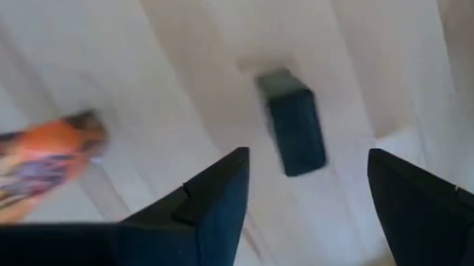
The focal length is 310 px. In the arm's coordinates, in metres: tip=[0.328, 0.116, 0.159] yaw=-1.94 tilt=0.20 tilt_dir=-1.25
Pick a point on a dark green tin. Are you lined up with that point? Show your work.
Dark green tin: pixel (292, 123)
Going straight down, the gripper lands at: (280, 108)
Offset right in the picture ≈ 0.008 m
Offset up in the picture ≈ -0.011 m
Picture right, in the arm's axes = (cos(yaw), sin(yaw)) = (cos(-1.94), sin(-1.94)) = (-0.361, -0.933)
Picture up, in the arm's axes = (-sin(yaw), cos(yaw)) = (0.933, -0.361)
Move = offset right × picture right + offset up × picture up = 0.008 × (-0.361, -0.933) + (-0.011) × (0.933, -0.361) = (-0.013, -0.003) m
Goal = tip + move = (0.328, 0.116) + (-0.013, -0.003) = (0.315, 0.113) m
Distance to move = √((-0.013)² + (-0.003)²) = 0.013 m
Lined up (within 0.02 m)? 0.013 < 0.02, so yes
